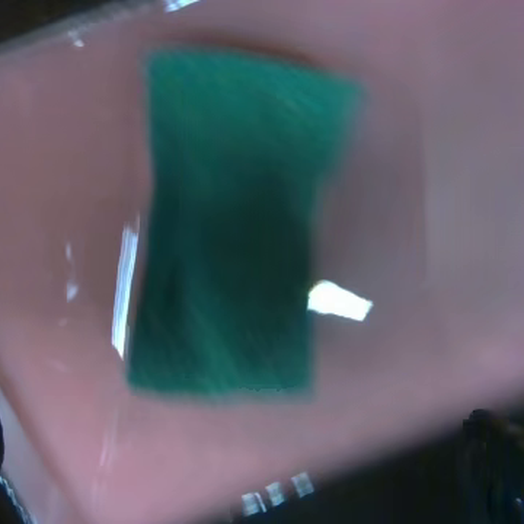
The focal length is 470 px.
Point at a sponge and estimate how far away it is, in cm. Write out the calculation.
Location: (251, 114)
Edge pixels: (231, 395), (255, 55)
Apparent size = √((255 - 231)² + (395 - 55)²) = 341 px
Actual size ≈ 10.8 cm
Distance = focal length · actual size / apparent size = 470 · 10.8 / 341 = 14.9 cm
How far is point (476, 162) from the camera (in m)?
0.150
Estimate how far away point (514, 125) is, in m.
0.148
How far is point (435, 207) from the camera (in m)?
0.152
